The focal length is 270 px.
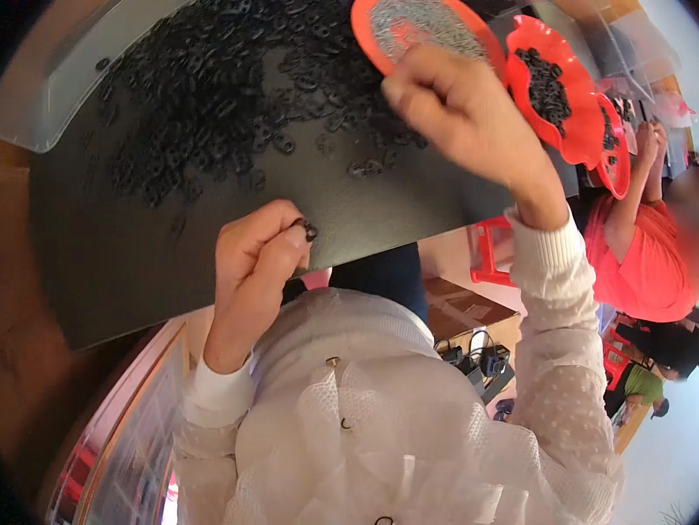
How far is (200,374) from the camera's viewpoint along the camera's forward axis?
7.63 inches

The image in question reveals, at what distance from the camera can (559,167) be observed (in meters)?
0.299

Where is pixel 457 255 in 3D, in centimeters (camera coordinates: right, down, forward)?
(47.6, -3.1, 112.3)

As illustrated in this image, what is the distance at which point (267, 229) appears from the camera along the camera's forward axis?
0.159 m

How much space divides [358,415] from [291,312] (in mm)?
203

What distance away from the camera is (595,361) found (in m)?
0.168

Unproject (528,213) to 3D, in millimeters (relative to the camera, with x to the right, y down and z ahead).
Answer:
(135, -38, 168)

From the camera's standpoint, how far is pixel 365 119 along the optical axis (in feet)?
0.739

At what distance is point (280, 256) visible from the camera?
0.501ft

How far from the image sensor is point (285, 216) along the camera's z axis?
16.4 centimetres

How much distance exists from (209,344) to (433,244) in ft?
3.488

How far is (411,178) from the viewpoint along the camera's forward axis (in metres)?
0.248

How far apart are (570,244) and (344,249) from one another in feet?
0.675

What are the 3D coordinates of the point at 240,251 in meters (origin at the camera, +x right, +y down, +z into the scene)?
(-0.067, -0.007, 0.154)

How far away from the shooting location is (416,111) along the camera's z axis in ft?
0.446

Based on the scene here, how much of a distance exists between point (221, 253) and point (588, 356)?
32.7cm
